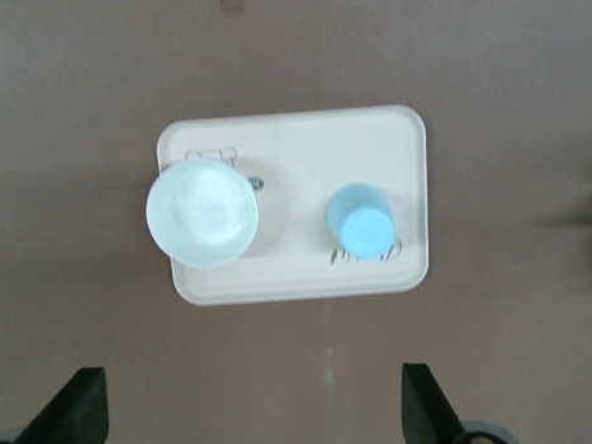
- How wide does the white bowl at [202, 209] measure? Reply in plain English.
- A gripper closing on the white bowl at [202, 209] needs an opening of about 11.7 centimeters.
